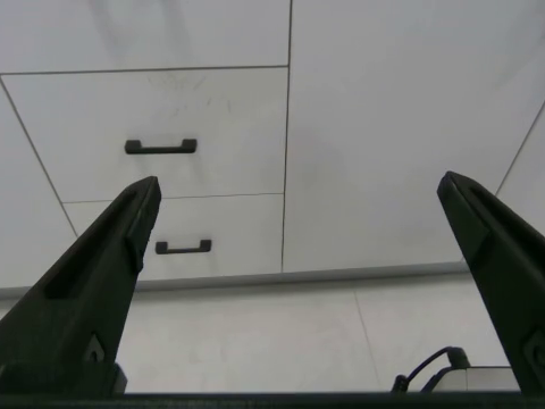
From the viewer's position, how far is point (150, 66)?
19.06 inches

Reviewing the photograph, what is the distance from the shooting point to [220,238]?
690mm

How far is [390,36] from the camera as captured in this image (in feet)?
1.568

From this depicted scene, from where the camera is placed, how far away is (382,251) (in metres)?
0.747

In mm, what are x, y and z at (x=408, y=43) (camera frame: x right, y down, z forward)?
(178, -210, 485)

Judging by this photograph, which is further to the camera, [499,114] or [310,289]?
[310,289]

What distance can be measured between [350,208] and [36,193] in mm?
524

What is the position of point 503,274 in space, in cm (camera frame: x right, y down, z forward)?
(6.2, 1.9, 9.8)

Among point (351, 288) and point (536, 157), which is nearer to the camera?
point (536, 157)

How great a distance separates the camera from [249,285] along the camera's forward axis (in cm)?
86.3

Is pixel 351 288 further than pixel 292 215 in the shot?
Yes

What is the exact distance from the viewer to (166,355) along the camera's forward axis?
741mm

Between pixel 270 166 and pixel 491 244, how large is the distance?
50.0cm

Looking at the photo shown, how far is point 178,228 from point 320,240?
0.868 feet

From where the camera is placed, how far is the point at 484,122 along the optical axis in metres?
0.572

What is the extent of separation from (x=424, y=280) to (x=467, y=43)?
1.855ft

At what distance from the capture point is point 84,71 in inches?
19.07

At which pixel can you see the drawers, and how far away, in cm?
(145, 130), 54.2 cm
